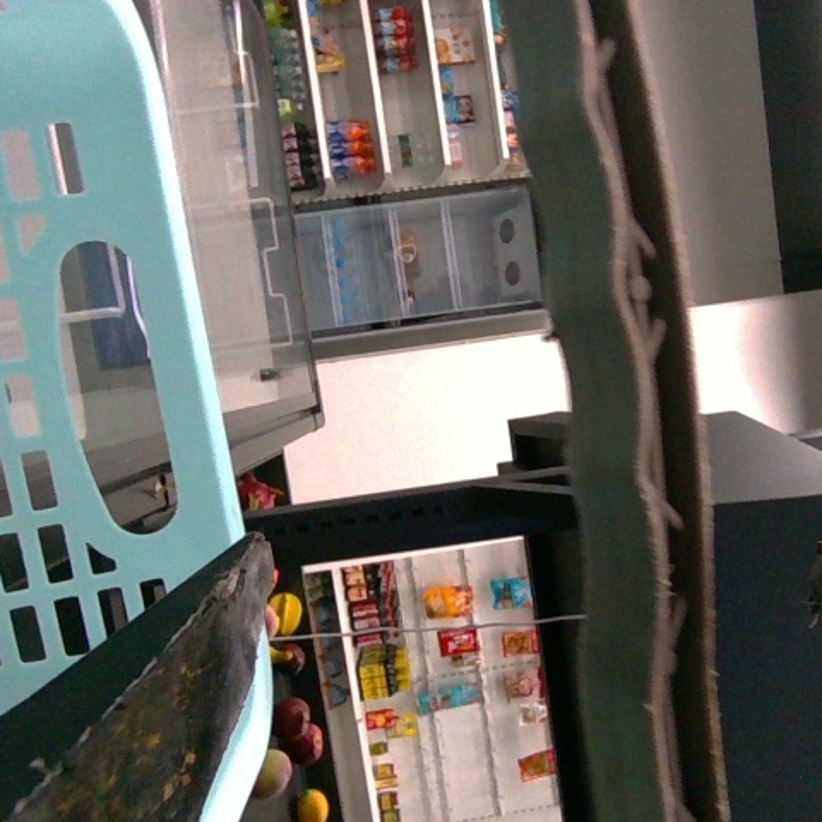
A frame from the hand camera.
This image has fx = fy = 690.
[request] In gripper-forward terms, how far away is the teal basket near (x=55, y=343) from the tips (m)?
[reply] 0.146 meters
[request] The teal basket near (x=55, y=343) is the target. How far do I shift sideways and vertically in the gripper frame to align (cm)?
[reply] Left by 16.1 centimeters, down by 2.8 centimeters
